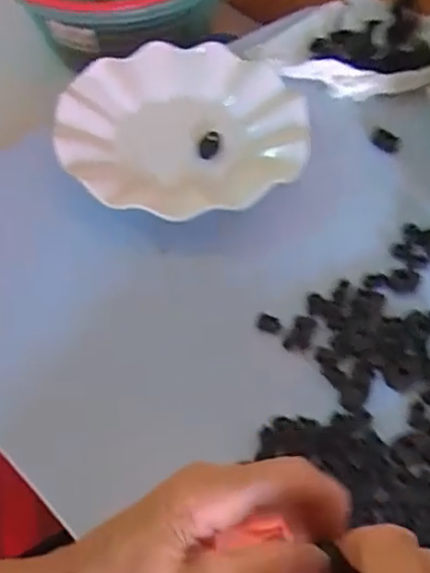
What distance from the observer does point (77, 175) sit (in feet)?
1.466

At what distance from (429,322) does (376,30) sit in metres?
0.288

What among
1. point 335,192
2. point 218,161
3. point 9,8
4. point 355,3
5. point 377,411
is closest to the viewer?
point 377,411

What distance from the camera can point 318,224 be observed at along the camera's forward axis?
16.92 inches

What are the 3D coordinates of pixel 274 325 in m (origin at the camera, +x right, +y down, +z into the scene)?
(0.037, 0.025, 0.391)

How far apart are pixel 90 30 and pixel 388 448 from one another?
48.2 centimetres

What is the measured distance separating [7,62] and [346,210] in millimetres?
445

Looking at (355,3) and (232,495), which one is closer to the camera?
(232,495)

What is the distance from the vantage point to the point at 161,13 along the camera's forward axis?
601 millimetres

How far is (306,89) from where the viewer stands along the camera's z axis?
530 mm

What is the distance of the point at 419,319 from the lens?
38.8 centimetres

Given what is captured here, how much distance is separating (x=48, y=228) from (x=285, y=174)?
0.198 meters

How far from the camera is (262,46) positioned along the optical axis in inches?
22.31

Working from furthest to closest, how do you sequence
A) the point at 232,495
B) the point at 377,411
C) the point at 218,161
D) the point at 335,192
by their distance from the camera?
the point at 218,161
the point at 335,192
the point at 377,411
the point at 232,495

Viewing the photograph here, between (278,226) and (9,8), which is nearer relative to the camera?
(278,226)

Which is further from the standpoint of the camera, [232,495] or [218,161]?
[218,161]

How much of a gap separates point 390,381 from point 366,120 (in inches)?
9.58

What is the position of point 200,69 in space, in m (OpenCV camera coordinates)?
(-0.012, -0.178, 0.535)

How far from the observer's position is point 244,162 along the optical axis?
18.28 inches

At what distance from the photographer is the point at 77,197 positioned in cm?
46.4

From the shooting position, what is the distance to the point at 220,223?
1.401ft

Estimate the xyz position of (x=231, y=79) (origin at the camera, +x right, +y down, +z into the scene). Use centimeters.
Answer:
(1.3, -17.0, 53.6)

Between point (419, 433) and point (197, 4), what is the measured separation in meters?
0.444
